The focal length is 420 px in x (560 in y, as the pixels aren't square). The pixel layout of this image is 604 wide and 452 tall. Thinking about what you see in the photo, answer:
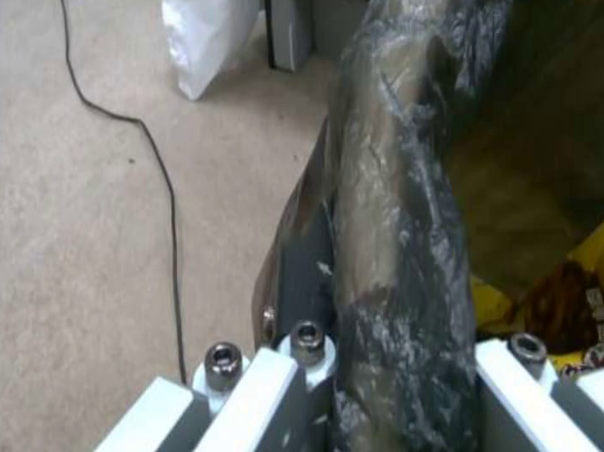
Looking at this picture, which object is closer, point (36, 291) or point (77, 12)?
point (36, 291)

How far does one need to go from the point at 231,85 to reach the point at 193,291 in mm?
415

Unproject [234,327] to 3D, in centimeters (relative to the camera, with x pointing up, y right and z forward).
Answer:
(-10.8, -9.6, 58.6)

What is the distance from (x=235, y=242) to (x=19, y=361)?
32.9cm

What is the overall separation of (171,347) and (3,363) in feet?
0.76

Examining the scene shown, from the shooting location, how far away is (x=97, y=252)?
0.66 m

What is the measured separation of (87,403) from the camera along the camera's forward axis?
52.8 cm

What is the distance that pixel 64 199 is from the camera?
2.378 feet

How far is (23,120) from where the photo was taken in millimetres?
854

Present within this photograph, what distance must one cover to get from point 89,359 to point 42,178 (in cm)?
34.1

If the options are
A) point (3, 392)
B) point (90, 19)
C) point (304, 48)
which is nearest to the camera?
point (3, 392)

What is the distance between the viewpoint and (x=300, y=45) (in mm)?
896

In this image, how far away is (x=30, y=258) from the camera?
2.154 ft

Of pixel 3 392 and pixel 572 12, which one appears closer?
pixel 572 12

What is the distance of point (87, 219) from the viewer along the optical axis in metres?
0.70

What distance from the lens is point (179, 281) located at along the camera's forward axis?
0.63m

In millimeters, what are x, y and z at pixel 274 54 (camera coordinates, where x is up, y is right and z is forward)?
(281, -59, 911)
